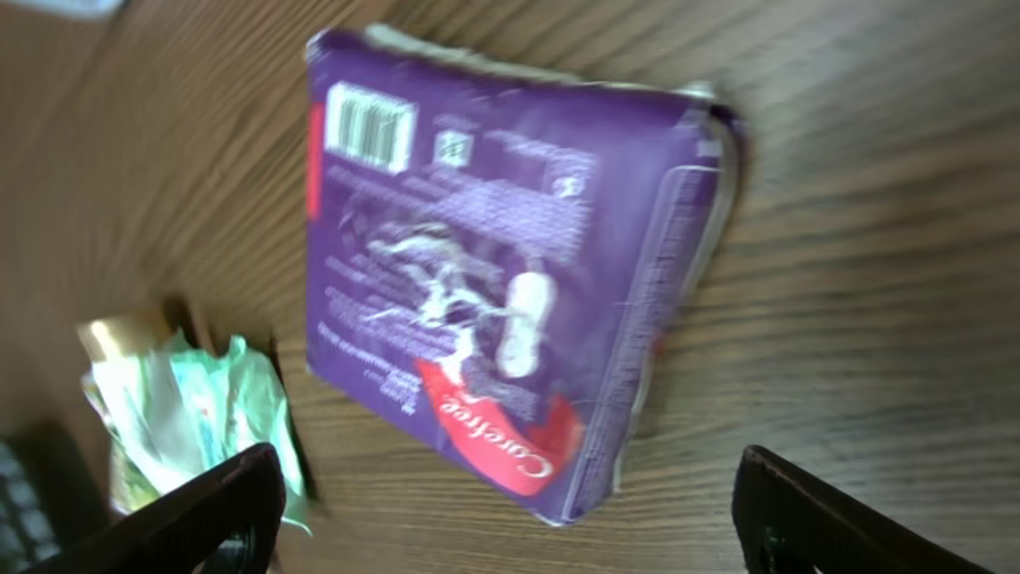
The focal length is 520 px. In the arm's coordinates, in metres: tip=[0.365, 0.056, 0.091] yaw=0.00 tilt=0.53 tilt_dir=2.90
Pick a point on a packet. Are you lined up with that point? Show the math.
Packet: pixel (521, 188)
Going straight down, the gripper lands at: (595, 371)
Gap right in the image ≈ -0.021 m
Gap up in the image ≈ 0.046 m
Image right, in the arm's axes = (cos(yaw), sin(yaw)) = (cos(0.00), sin(0.00)) = (1.000, 0.000)
Image up, in the arm's axes = (-sin(yaw), cos(yaw)) = (0.000, 1.000)
Move = gap right · image right + gap up · image up = -0.021 · (1.000, 0.000) + 0.046 · (0.000, 1.000) = (-0.021, 0.046) m
Goal = tip + move = (0.365, 0.056) + (-0.021, 0.046) = (0.344, 0.102) m
Length of the move = √((-0.021)² + 0.046²) = 0.051 m
Lined up (within 0.02 m)? 0.051 ≥ 0.02, so no
